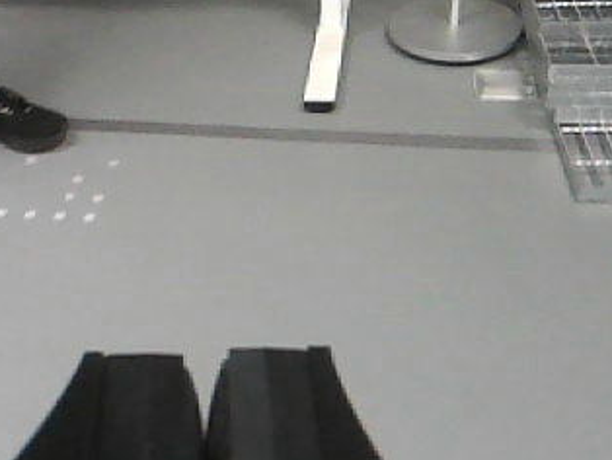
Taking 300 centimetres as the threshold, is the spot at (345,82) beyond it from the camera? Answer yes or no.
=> no
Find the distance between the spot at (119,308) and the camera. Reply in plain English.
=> From the lens, the spot at (119,308) is about 144 centimetres away.
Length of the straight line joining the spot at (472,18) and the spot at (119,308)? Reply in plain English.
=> The spot at (119,308) lies at a distance from the spot at (472,18) of about 107 centimetres.
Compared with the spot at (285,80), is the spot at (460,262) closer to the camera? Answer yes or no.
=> yes
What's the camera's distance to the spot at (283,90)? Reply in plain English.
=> The spot at (283,90) has a depth from the camera of 192 centimetres.
